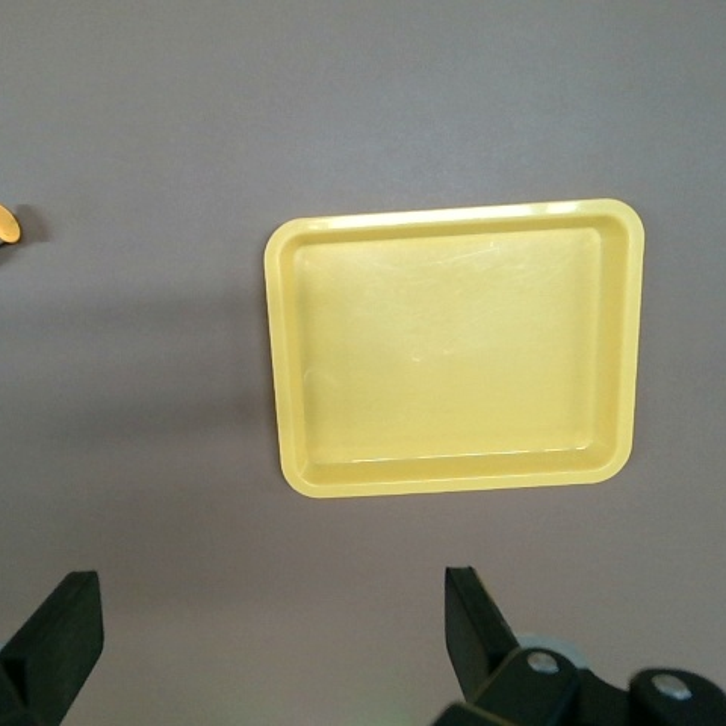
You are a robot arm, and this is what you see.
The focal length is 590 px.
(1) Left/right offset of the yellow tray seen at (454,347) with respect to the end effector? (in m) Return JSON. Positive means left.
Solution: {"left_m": -0.150}
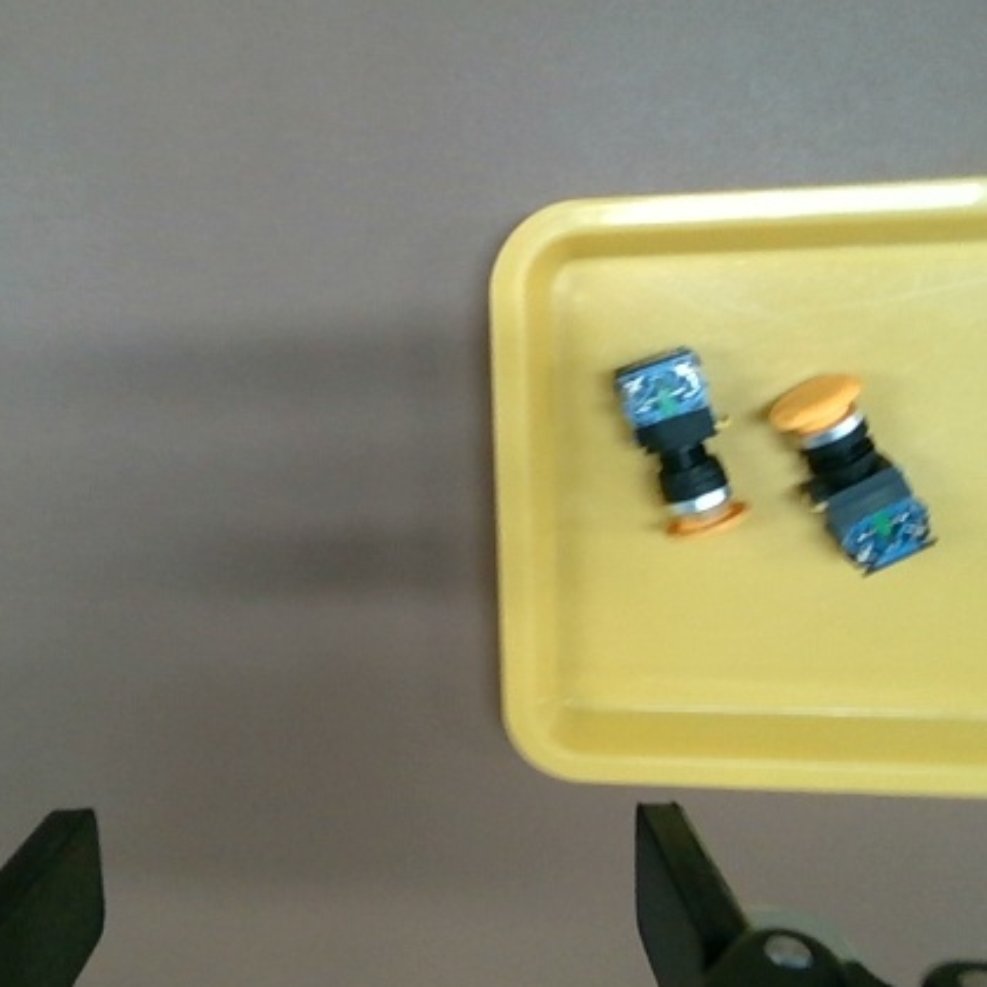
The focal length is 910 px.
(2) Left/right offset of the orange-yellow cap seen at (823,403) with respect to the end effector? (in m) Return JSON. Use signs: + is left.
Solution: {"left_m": -0.172}
